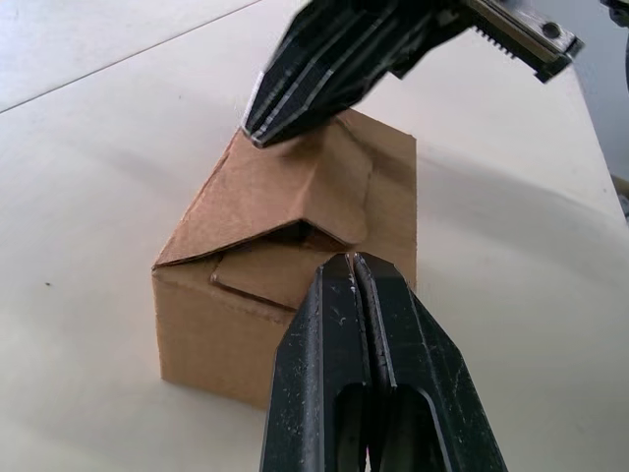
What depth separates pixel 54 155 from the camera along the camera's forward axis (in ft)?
0.663

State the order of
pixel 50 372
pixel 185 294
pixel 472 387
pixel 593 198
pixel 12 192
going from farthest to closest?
pixel 593 198, pixel 12 192, pixel 50 372, pixel 185 294, pixel 472 387

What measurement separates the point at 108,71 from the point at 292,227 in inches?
9.29

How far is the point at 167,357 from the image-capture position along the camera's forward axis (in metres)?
0.118

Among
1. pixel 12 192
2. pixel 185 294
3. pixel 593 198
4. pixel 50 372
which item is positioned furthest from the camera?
pixel 593 198

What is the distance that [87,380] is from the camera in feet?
0.426

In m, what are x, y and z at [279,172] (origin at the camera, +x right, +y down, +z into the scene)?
(-0.011, -0.018, 0.116)

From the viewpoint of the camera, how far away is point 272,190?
0.365 ft

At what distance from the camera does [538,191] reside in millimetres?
291

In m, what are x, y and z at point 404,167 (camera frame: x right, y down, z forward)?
(0.034, -0.025, 0.146)

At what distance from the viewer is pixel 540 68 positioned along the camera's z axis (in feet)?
0.412

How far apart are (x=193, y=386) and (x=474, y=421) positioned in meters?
0.104

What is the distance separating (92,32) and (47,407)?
27.2cm

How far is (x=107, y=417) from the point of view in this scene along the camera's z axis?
12.3 cm

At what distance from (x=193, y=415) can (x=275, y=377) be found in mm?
84

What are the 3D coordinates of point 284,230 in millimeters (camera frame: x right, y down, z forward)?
(-8, -1, 106)

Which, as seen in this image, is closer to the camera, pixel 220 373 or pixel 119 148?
pixel 220 373

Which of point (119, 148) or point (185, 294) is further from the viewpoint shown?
point (119, 148)

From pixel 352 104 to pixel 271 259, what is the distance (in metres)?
0.065

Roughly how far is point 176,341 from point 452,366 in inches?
3.17

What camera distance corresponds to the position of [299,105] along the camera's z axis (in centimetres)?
10.9

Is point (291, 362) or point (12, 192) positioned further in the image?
point (12, 192)

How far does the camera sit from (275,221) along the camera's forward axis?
0.097 metres
